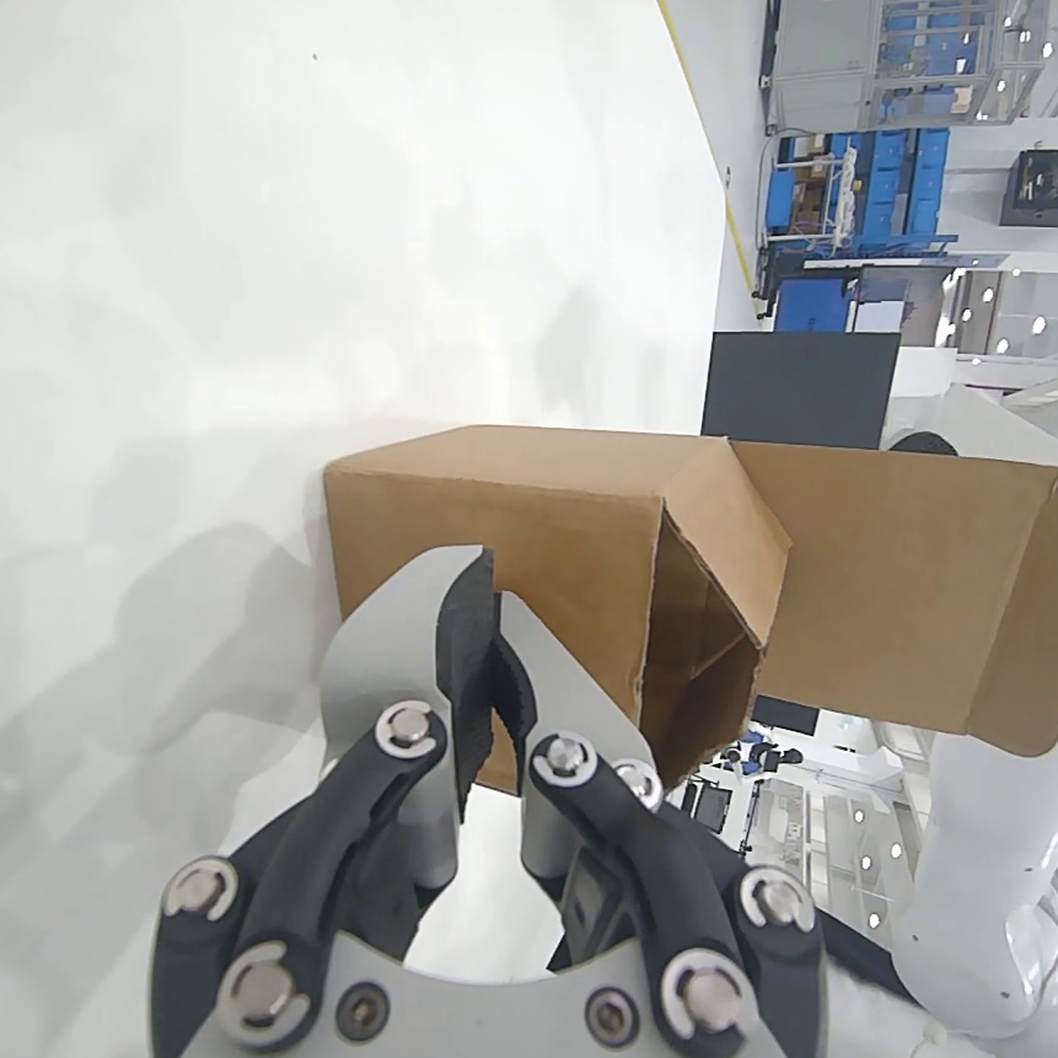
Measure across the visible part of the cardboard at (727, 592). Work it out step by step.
Actual size ≈ 8.5 cm
Endpoints: (715, 750), (740, 443)
Size in pixels = √((740 - 715)² + (750 - 443)²) = 308 px
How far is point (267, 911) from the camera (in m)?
0.06
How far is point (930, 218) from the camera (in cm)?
571.5
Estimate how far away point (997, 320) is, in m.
6.22
